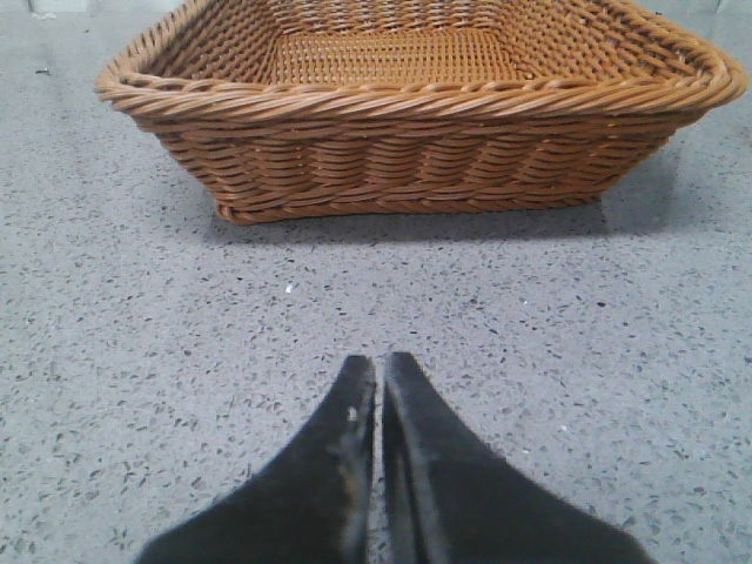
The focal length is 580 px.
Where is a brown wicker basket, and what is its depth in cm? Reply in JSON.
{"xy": [411, 141], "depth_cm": 21.5}
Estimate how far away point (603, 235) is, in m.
0.25
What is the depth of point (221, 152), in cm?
21.7
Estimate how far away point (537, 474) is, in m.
0.15
